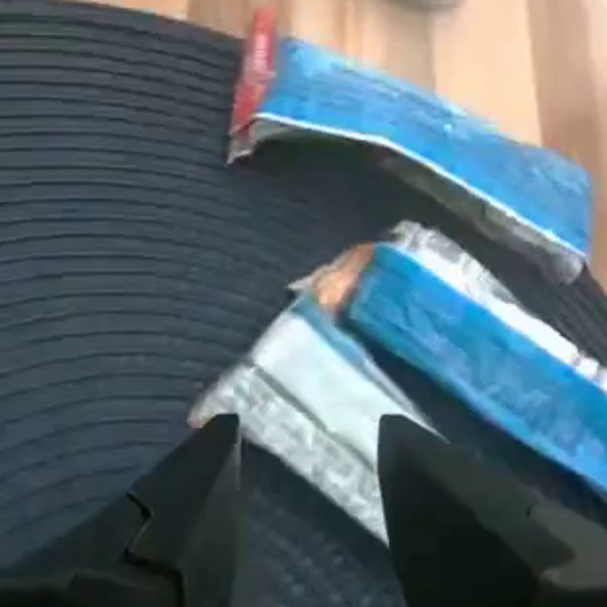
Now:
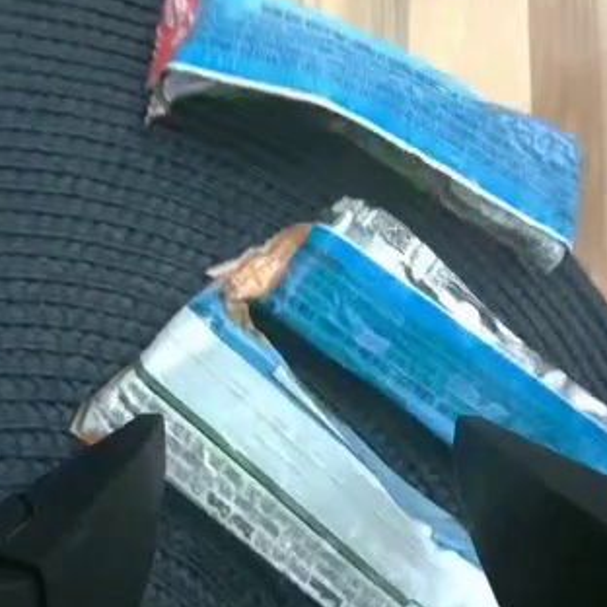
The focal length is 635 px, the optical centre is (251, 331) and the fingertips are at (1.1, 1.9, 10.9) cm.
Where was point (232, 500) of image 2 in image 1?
[332, 471]
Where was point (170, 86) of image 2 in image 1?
[254, 132]
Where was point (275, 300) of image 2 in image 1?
[351, 307]
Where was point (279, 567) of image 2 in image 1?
[371, 529]
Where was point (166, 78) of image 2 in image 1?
[251, 126]
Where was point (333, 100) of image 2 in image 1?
[393, 141]
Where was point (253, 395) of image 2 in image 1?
[346, 384]
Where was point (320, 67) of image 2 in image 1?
[380, 114]
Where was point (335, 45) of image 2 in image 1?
[391, 97]
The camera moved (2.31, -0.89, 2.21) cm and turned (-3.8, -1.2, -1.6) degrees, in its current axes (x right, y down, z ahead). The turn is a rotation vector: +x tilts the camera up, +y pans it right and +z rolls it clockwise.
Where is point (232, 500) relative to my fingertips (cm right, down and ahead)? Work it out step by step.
In image 1: (332, 471)
Lens distortion: small
With the camera's turn undone = (332, 471) rotated by (3.8, 1.2, 1.6) degrees = (341, 430)
Disparity in x = 341 - 232 = 109 px
Pixels from centre = 341 - 251 = 90 px
Depth = (focal length * move right - pixels from centre * move ahead) / disparity = (635 * 2.31 - 90 * 2.21) / 109 = (1466.85 - 198.9) / 109 = 1267.95 / 109 = 11.6 cm
Right of the camera = (x - centre x) * depth / focal length = (232 - 251) * 11.6 / 635 = -0.3 cm
Down from the camera = (y - centre y) * depth / focal length = (500 - 331) * 11.6 / 635 = 3.1 cm
From the fingertips = (right, down, depth) - fingertips = (-0.3, 3.1, 11.6) - (1.1, 1.9, 10.9) = (-1.4, 1.2, 0.7) cm
Between the fingers? maybe
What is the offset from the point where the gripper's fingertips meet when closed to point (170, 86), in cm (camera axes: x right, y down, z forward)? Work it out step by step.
In image 1: (254, 132)
Lens distortion: small
With the camera's turn undone = (254, 132) rotated by (3.8, 1.2, 1.6) degrees = (274, 85)
Disparity in x = 274 - 170 = 104 px
Pixels from centre = 274 - 251 = 23 px
Depth = (focal length * move right - pixels from centre * move ahead) / disparity = (635 * 2.31 - 23 * 2.21) / 104 = (1466.85 - 50.83) / 104 = 1416.02 / 104 = 13.6 cm
Right of the camera = (x - centre x) * depth / focal length = (170 - 251) * 13.6 / 635 = -1.7 cm
Down from the camera = (y - centre y) * depth / focal length = (86 - 331) * 13.6 / 635 = -5.2 cm
From the fingertips = (right, down, depth) - fingertips = (-1.7, -5.2, 13.6) - (1.1, 1.9, 10.9) = (-2.8, -7.1, 2.7) cm
Between the fingers? no
